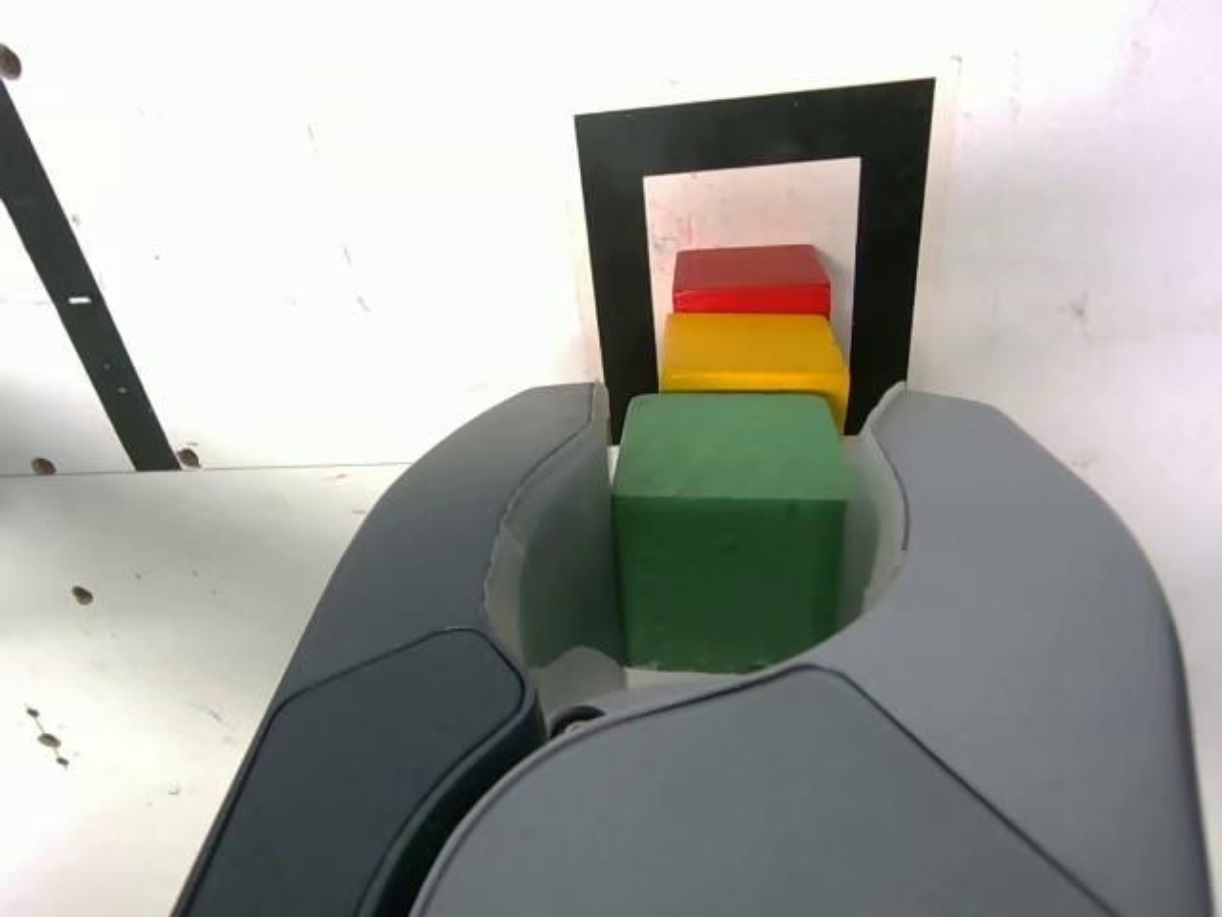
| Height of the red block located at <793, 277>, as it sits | 4.1 cm. |
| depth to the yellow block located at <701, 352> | 17.4 cm. |
